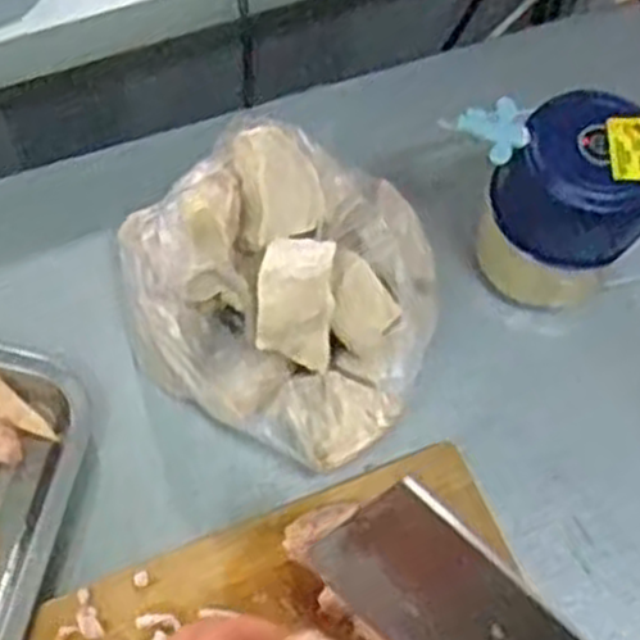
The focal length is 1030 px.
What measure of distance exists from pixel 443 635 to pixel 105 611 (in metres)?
0.201

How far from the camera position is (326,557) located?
45.6 cm

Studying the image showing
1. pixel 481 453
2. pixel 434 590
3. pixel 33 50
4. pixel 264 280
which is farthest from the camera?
pixel 33 50

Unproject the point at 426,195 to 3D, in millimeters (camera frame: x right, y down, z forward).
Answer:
(72, -84, 715)

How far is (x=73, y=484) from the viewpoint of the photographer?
57.6 centimetres

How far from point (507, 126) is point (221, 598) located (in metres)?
0.305

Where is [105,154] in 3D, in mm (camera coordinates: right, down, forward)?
(-156, -120, 746)

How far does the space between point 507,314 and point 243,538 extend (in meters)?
0.221

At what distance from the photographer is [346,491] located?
57.9 cm

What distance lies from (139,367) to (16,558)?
0.135 metres

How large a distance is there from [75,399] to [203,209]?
0.460 ft

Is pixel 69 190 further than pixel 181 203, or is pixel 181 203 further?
pixel 69 190

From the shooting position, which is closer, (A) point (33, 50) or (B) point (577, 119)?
(B) point (577, 119)

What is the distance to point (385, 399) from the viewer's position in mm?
568

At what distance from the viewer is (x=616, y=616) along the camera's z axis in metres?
0.582

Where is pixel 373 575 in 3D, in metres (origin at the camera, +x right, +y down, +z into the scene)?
(0.023, 0.111, 0.447)

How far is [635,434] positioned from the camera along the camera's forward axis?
2.071 ft

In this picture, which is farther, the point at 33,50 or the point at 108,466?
the point at 33,50

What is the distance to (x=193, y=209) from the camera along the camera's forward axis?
1.798ft

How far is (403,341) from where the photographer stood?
58.5 centimetres

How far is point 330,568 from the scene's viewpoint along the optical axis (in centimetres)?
45.7

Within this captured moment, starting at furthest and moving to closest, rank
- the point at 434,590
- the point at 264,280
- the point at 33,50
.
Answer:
the point at 33,50
the point at 264,280
the point at 434,590

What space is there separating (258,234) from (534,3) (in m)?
0.354
